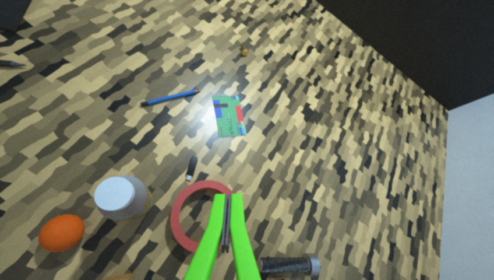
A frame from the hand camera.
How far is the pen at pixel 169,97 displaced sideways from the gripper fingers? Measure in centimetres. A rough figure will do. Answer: left by 12 centimetres
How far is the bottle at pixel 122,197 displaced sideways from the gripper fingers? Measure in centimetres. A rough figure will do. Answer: left by 10 centimetres
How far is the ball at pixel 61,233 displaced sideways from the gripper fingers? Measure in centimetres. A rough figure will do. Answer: left by 19 centimetres
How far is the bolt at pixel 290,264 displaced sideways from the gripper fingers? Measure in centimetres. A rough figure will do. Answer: right by 8 centimetres
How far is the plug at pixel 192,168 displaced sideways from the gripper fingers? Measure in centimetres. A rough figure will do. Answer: left by 7 centimetres
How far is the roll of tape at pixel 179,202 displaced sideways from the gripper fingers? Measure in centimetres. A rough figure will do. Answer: left by 8 centimetres
